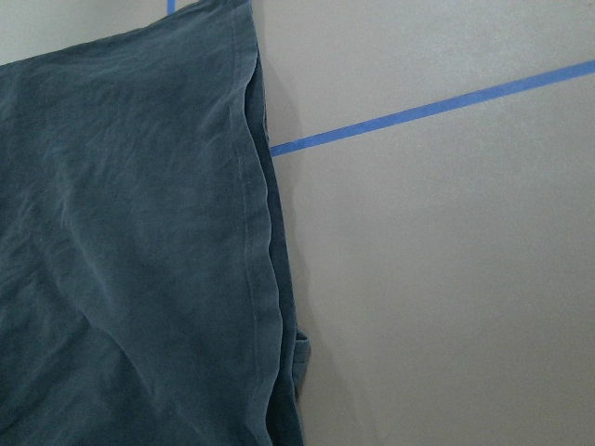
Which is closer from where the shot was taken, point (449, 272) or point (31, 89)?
point (449, 272)

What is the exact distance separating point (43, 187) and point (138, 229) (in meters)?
0.146

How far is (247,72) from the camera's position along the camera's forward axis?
0.392 metres

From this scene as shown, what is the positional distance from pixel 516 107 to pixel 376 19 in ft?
0.474

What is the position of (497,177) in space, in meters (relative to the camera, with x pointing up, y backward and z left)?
(0.030, -0.298, -0.138)

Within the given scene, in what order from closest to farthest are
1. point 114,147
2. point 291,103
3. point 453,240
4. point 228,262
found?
point 453,240
point 228,262
point 291,103
point 114,147

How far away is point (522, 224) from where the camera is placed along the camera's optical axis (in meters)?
0.283

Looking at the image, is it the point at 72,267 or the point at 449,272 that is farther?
the point at 72,267

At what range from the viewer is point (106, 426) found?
0.316 meters

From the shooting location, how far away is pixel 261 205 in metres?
0.341

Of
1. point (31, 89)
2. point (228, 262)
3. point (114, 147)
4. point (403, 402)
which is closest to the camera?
point (403, 402)

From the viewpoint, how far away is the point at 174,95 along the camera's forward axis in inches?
16.39

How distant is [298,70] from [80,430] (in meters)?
0.342

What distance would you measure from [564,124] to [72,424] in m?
0.422

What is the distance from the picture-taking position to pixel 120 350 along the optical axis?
0.333 m

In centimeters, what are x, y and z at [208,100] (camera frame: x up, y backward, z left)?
(11.3, -40.1, 8.4)

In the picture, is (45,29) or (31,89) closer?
(31,89)

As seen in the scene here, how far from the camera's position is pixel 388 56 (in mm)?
358

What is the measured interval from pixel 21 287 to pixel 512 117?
0.446m

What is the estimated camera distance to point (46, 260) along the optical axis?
403 millimetres

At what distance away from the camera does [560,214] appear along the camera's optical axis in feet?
0.910

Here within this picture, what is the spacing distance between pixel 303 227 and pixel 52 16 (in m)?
0.464

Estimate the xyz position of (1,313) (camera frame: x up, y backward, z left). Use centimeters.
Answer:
(-8.6, -40.1, 27.8)
